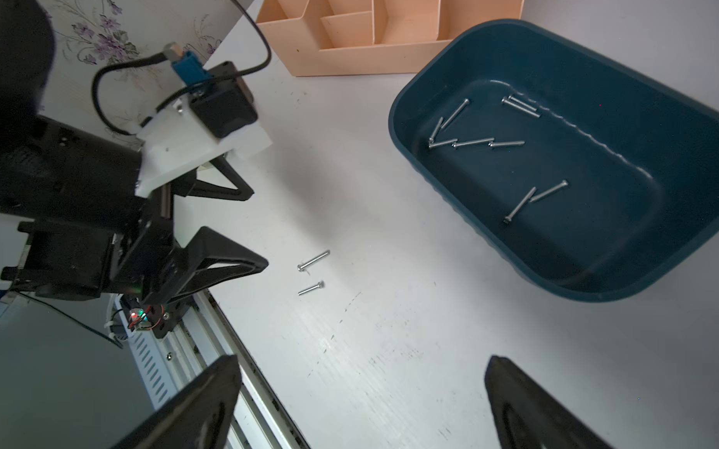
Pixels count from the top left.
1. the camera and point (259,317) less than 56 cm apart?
Yes.
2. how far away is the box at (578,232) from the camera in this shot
Roughly 24.2 cm.
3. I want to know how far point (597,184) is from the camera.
It's about 24.8 cm away.
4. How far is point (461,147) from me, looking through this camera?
Maybe 30.2 cm.
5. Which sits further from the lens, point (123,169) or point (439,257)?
My answer is point (439,257).
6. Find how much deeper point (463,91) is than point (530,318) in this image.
About 7.9 cm further away.
